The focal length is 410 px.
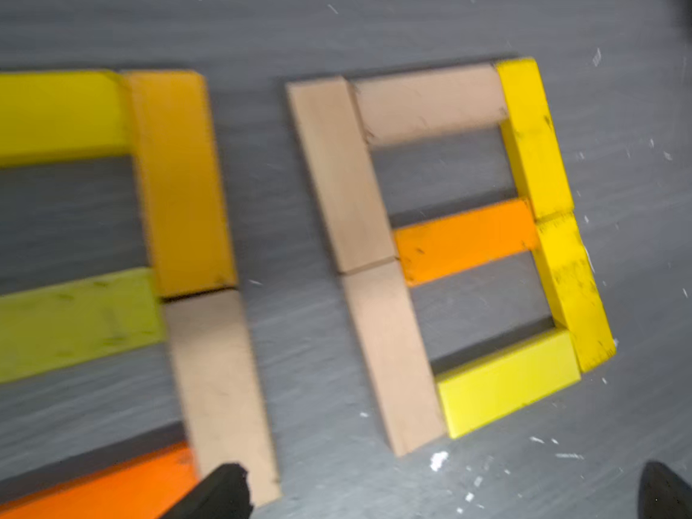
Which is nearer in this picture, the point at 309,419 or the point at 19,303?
the point at 19,303

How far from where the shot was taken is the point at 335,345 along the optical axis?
21.4cm

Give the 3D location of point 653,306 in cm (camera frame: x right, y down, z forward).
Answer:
(21.9, 3.1, 24.9)

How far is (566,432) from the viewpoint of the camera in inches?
9.14

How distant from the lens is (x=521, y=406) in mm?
214

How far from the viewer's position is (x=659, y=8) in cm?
27.5

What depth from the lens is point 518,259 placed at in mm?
237

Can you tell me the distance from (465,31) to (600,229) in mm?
151

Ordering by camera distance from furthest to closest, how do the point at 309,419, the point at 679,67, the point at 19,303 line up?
the point at 679,67, the point at 309,419, the point at 19,303

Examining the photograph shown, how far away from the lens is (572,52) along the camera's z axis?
0.256 meters

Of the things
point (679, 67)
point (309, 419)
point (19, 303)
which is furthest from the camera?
point (679, 67)

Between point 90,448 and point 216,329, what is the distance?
66mm

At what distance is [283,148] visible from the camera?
21.7cm

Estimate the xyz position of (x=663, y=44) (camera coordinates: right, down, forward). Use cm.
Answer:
(24.8, -15.9, 27.2)

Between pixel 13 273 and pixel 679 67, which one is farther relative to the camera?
pixel 679 67

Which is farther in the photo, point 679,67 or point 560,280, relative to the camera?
point 679,67

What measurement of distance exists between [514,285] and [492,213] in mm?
47

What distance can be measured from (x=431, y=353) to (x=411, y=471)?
59 millimetres

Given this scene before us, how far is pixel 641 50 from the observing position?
0.877ft

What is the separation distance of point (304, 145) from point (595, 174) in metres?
0.196

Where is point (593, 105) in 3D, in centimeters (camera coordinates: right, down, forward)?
(17.5, -10.2, 25.5)

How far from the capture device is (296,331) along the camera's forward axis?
21.1cm

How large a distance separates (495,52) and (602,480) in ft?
0.883
